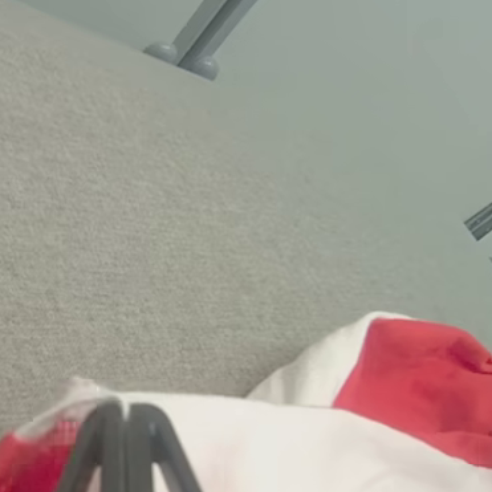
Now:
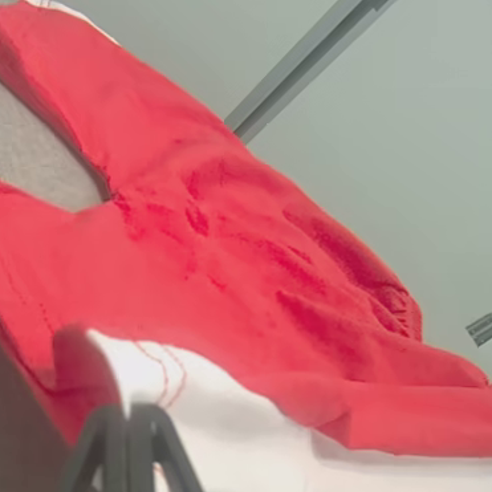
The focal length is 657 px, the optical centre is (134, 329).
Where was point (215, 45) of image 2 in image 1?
out of view
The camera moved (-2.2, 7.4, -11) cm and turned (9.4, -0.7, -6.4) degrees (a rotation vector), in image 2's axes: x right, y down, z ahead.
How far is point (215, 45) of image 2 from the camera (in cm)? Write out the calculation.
Match in image 1: out of view, so can't triangulate
Depth ~ 76.2 cm
